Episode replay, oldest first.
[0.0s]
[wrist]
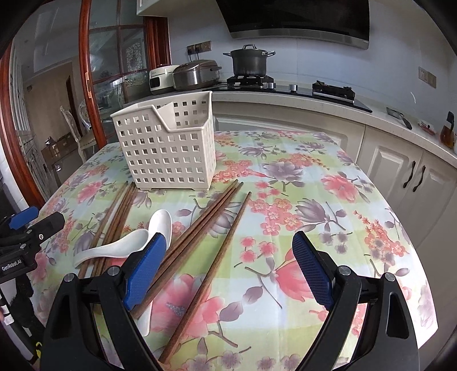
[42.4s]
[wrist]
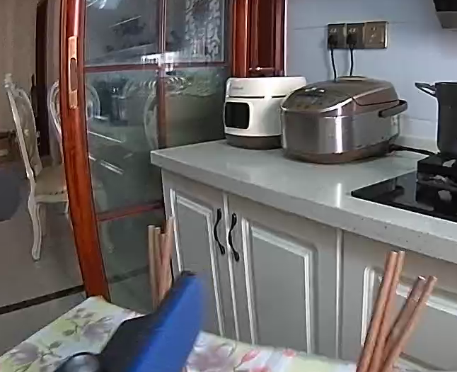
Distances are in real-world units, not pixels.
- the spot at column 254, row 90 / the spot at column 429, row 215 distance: 0.757 m.
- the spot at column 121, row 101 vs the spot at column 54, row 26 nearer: The spot at column 121, row 101.
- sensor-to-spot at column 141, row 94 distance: 1.538 m.
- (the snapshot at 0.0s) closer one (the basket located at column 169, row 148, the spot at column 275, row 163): The basket located at column 169, row 148.
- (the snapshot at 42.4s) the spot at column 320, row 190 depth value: 0.908 m.
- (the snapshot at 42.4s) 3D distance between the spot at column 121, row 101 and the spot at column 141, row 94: 0.083 m.
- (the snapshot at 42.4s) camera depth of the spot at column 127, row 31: 1.443 m.
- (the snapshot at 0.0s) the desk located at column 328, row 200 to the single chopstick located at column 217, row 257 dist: 0.195 m.
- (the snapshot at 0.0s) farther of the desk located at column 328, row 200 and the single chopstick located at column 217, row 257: The desk.
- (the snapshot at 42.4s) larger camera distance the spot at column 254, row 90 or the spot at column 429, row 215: The spot at column 254, row 90.
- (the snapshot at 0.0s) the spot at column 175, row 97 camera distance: 0.265 m.
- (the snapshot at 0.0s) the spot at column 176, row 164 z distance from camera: 0.259 m.
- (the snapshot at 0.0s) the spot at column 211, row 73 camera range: 1.032 m.
